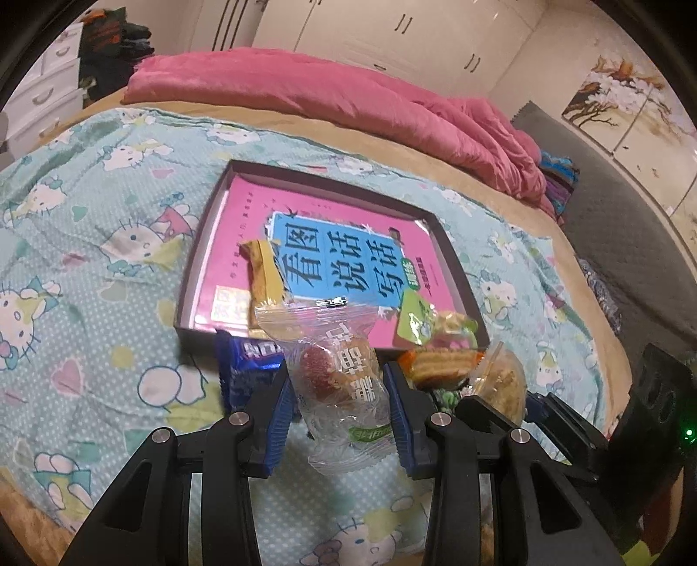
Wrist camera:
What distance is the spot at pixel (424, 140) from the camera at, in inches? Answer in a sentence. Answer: Measured from the camera, the spot at pixel (424, 140) is 25.0 in away.
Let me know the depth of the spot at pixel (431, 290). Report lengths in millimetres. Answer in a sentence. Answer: The camera is separated from the spot at pixel (431, 290) by 319 mm.
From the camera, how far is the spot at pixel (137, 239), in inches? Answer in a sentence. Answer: Looking through the camera, the spot at pixel (137, 239) is about 8.2 in away.
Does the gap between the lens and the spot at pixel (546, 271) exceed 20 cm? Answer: Yes.
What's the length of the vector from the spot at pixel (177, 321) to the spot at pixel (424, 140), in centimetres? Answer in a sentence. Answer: Measured point to point, the spot at pixel (177, 321) and the spot at pixel (424, 140) are 74.4 cm apart.
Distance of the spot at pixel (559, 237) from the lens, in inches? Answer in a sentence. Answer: The spot at pixel (559, 237) is at a depth of 37.8 in.
